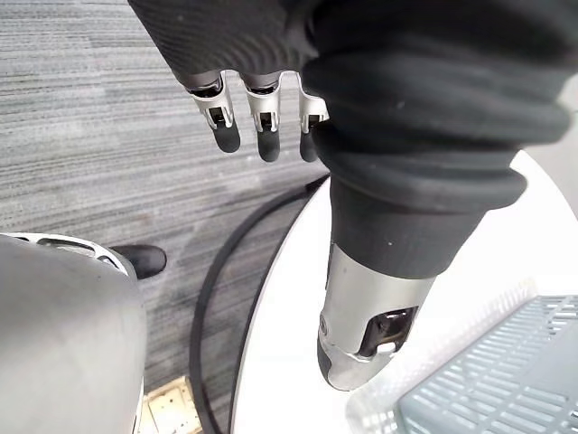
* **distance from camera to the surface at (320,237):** 27.5 cm
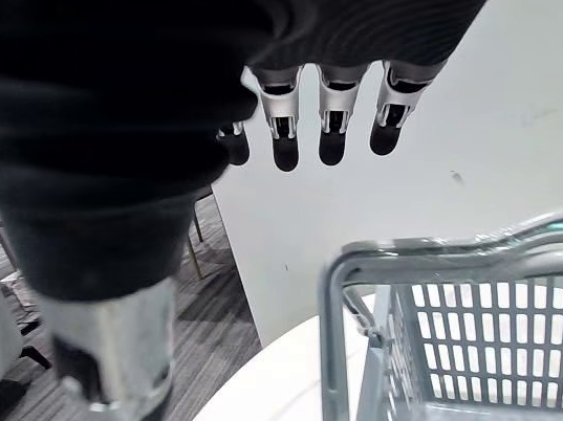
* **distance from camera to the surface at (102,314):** 6.3 cm
